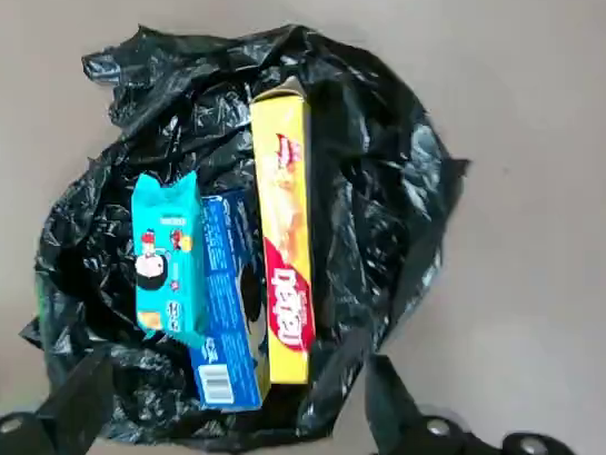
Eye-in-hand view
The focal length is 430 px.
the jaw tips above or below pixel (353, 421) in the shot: above
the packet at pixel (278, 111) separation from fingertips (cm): 17
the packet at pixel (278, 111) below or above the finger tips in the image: above
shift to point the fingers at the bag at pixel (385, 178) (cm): right 9, up 6
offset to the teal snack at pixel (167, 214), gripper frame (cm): left 6, up 4, forward 15
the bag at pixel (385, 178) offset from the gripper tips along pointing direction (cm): 15
